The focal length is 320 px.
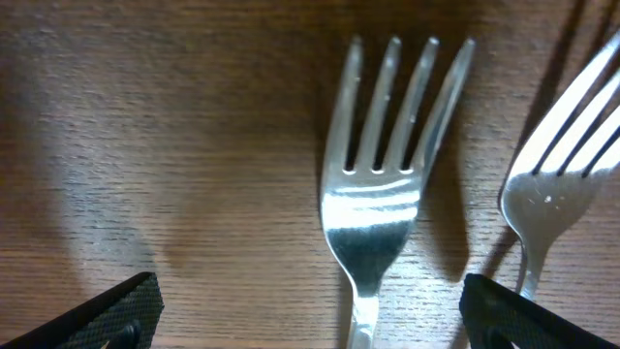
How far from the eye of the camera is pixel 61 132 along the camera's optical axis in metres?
0.078

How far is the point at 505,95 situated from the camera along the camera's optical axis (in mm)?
72

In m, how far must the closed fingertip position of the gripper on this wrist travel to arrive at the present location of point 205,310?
0.041

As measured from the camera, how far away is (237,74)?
0.070m

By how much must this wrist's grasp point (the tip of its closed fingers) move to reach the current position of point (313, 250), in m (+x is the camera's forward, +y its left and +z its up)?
(0.001, -0.002, 0.011)

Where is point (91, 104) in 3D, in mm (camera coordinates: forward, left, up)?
(75, 52, 17)

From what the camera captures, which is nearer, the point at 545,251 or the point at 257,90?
the point at 257,90

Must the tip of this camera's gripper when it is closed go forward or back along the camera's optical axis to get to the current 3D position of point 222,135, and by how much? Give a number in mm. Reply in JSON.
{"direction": "back", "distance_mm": 17}

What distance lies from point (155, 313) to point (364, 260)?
64 mm

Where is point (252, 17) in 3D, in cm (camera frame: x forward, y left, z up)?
(6.5, 1.1, 3.2)

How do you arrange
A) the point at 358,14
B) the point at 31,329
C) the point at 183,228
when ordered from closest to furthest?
the point at 358,14, the point at 183,228, the point at 31,329

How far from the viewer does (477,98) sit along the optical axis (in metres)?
0.072

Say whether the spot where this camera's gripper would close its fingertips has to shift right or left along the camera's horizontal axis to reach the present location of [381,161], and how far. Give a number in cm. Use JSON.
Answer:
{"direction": "right", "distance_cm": 1.9}

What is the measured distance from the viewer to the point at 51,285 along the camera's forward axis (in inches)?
4.17

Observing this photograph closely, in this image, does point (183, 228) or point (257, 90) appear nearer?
point (257, 90)

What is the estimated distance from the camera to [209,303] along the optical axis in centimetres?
10.9

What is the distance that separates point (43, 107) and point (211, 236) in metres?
0.053

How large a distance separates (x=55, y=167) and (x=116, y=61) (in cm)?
3.7

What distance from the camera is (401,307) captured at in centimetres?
10.8

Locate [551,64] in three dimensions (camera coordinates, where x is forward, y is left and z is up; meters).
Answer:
(0.068, -0.054, 0.024)

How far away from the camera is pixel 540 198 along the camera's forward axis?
0.084 meters

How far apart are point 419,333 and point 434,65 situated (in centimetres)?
9.5

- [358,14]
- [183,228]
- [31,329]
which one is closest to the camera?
[358,14]

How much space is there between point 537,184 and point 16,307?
0.571 ft

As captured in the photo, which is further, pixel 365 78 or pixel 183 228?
pixel 183 228

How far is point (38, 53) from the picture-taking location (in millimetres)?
69

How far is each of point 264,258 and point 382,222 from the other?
0.038 metres
